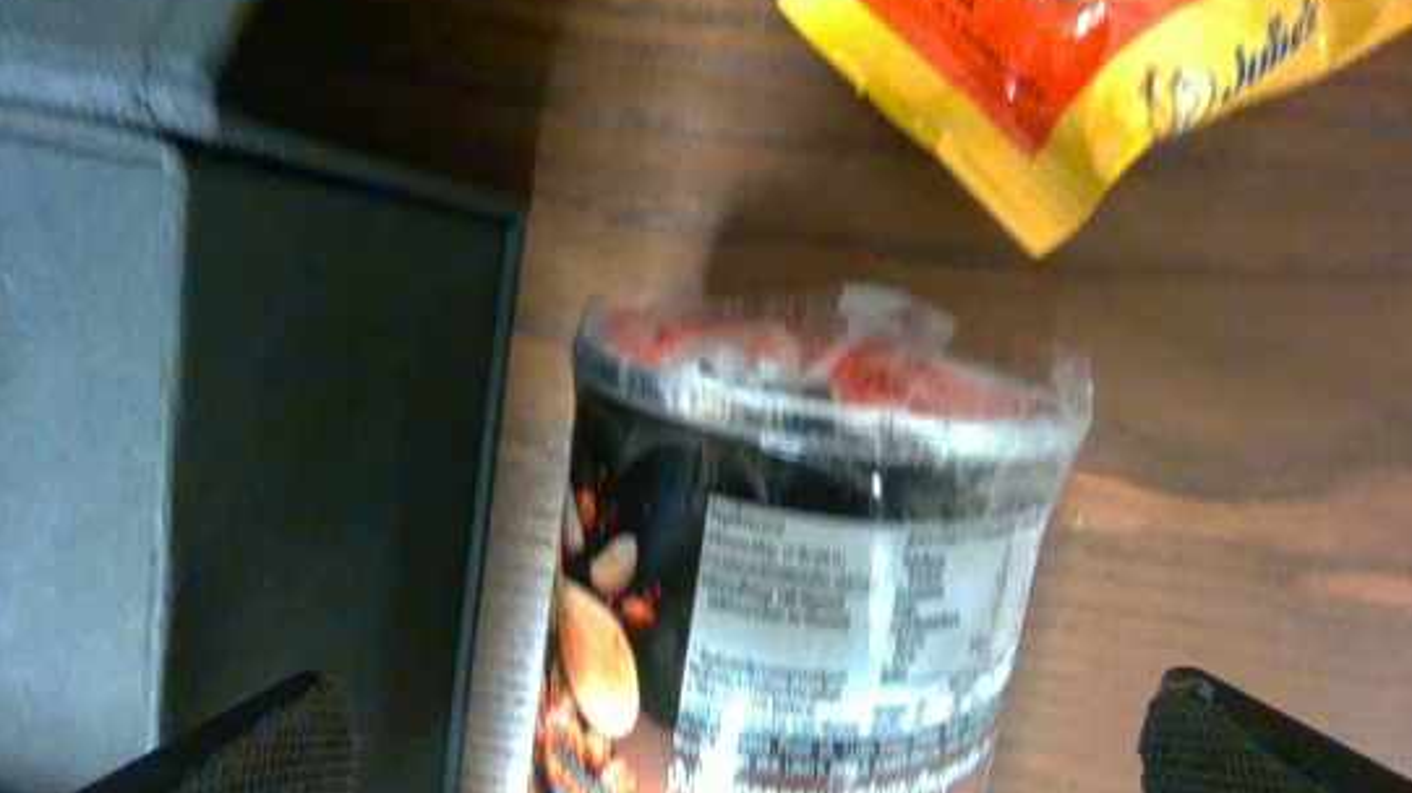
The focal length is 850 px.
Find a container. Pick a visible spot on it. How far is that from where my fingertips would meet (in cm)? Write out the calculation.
Where the fingertips would meet: at (734, 737), depth ≈ 9.5 cm
Container: at (823, 465), depth ≈ 8.4 cm
Forward = object depth - fingertip depth = 8.4 - 9.5 = -1.1 cm
Right of the fingertips ≈ 0.9 cm
Down from the fingertips ≈ -3.1 cm
Total distance = √(forward² + right² + down²) = √((-1.1)² + 0.9² + (-3.1)²) = 3.4 cm
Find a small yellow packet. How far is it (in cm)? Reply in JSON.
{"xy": [1042, 63], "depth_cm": 11.6}
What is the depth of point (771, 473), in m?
0.084
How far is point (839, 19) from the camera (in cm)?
13.5
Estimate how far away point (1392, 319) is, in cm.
14.1
